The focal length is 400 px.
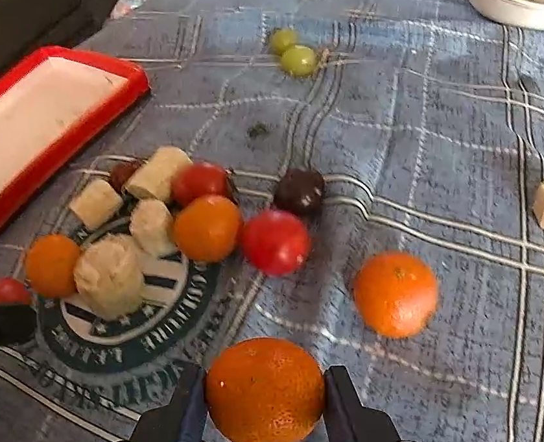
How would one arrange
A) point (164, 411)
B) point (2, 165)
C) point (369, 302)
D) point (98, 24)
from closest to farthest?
point (164, 411), point (369, 302), point (2, 165), point (98, 24)

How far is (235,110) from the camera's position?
29.3 centimetres

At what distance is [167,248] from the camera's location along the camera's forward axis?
0.217 meters

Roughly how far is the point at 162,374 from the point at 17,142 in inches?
11.57

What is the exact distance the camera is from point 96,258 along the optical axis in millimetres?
191

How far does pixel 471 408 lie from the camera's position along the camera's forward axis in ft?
0.452

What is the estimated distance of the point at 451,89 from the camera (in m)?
0.281

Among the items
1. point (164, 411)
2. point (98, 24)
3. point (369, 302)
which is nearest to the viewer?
point (164, 411)

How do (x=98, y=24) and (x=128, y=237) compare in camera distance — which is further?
(x=98, y=24)

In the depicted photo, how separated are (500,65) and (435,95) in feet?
0.317

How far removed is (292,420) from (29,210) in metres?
0.259

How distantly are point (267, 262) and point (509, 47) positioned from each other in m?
0.300

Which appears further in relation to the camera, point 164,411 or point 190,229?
point 190,229

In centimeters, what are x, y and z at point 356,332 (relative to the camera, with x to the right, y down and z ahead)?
(3.8, 4.9, 17.0)

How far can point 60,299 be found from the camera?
210mm

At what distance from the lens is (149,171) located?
23.3 cm

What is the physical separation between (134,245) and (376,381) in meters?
0.156

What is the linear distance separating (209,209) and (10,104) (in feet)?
1.127

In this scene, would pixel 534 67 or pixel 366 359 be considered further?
pixel 534 67

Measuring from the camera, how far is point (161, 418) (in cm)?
8.5

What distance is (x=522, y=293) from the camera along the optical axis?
171 mm

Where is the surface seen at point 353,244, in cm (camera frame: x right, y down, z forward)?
(4.0, 1.1, 19.5)

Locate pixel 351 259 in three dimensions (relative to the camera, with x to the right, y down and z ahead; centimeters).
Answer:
(3.8, 1.8, 19.1)
